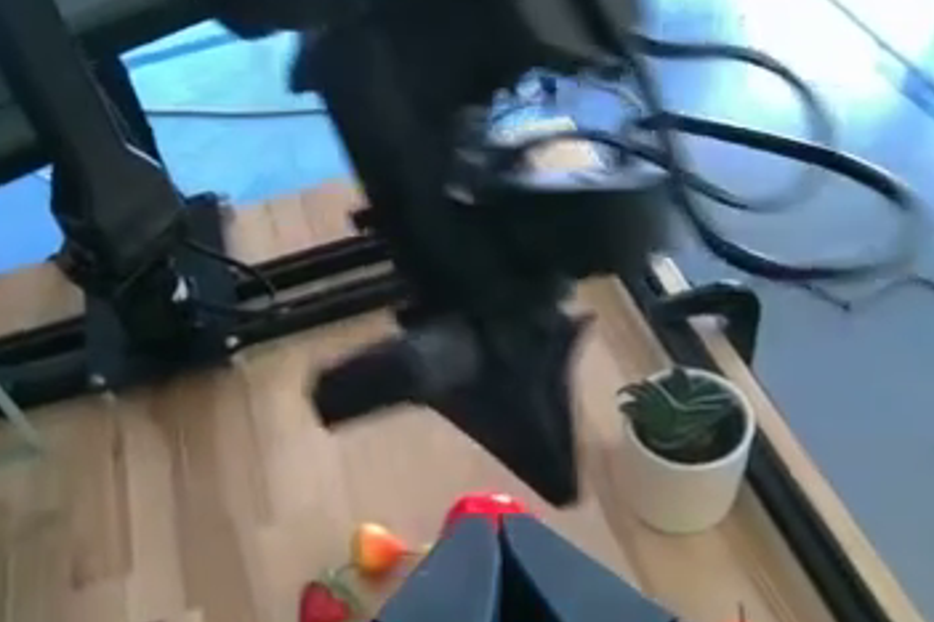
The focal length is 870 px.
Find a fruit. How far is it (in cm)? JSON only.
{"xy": [381, 551], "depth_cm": 54.0}
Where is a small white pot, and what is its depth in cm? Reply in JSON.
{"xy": [682, 498], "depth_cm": 51.1}
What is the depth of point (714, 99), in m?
2.27
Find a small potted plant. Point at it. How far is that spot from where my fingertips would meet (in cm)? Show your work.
Where the fingertips would meet: pixel (506, 544), depth: about 10.9 cm
Small potted plant: pixel (687, 413), depth: about 49.9 cm
Forward = object depth - fingertip depth = 49.9 - 10.9 = 39.0 cm
Right of the fingertips: about 14.3 cm
Down from the fingertips: about -0.9 cm
Total distance = sqrt(forward^2 + right^2 + down^2) = sqrt(39.0^2 + 14.3^2 + (-0.9)^2) = 41.5 cm
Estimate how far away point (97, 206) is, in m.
0.56
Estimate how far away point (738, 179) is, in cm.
207.0
